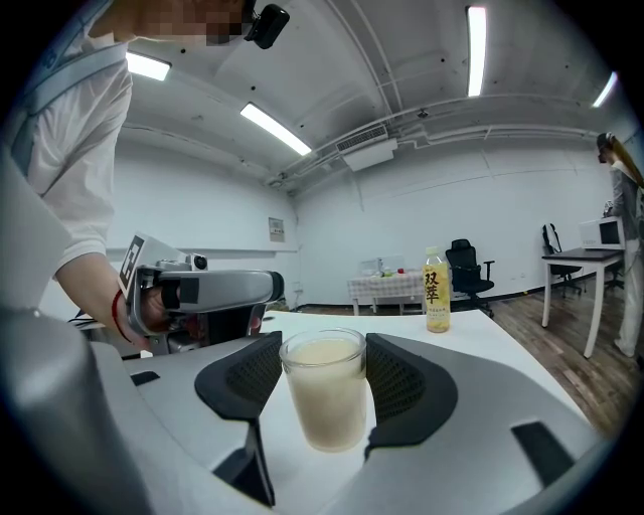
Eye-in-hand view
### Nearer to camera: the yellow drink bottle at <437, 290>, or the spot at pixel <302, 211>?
yellow drink bottle at <437, 290>

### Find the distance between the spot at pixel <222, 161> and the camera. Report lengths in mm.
2190

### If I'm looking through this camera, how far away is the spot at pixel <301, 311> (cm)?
340.0

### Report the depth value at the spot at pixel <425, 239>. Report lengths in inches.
92.3

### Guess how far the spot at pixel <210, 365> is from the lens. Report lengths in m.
0.051

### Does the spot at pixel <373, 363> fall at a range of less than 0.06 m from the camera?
No.

